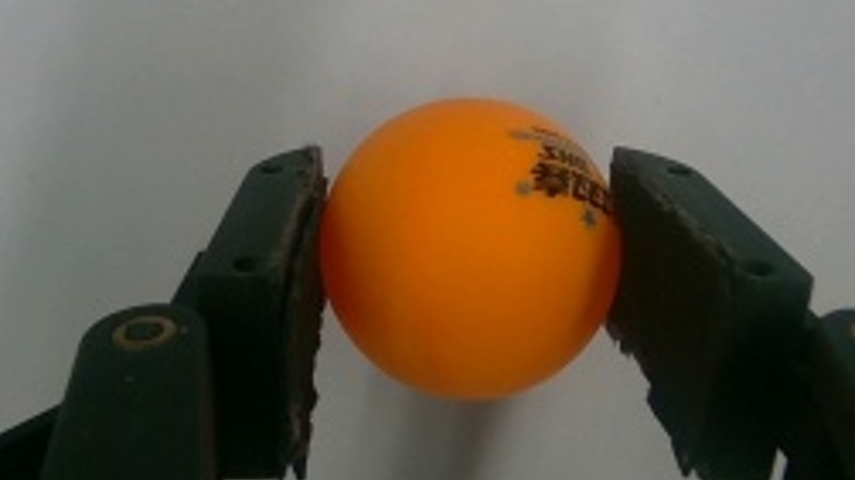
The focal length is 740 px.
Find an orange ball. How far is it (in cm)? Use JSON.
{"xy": [468, 229], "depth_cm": 7.6}
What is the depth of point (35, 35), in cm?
16.0
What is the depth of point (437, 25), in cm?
14.8
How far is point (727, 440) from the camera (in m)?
0.07
